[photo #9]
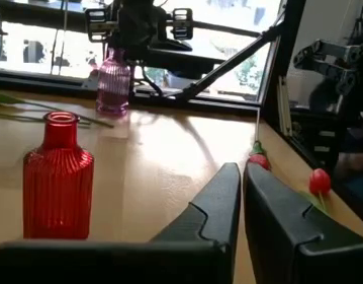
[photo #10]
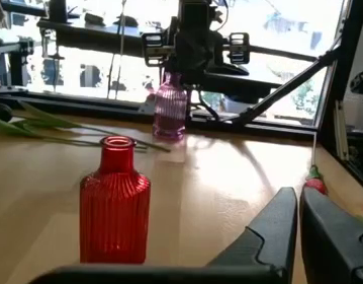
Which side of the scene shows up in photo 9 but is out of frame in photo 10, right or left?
right
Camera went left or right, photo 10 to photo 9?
right
